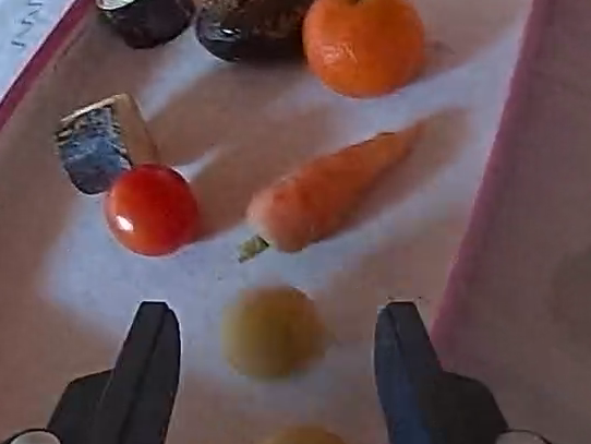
A sideways reach starts at the tomato near 151,208 and ends at the carrot. Which image direction is that, left or right?
A: left
B: right
B
Is the claim 'the tomato near 151,208 is not on the right side of the photo' correct?
A: no
B: yes
B
